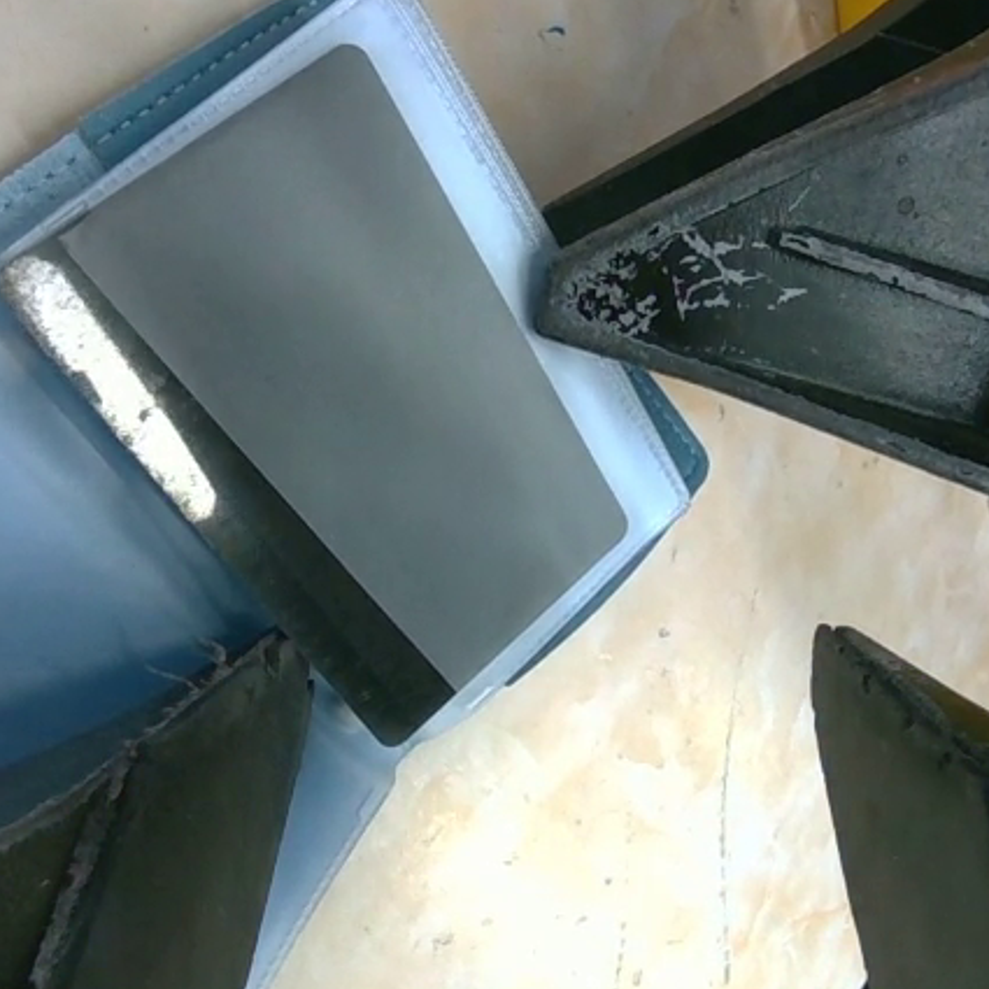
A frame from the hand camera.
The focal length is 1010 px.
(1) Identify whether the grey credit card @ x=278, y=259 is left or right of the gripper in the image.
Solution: left
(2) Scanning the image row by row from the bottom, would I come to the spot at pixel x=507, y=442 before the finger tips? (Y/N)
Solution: N
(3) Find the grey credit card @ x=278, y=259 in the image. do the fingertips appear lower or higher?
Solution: lower
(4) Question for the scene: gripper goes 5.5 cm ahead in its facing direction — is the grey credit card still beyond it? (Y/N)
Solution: N
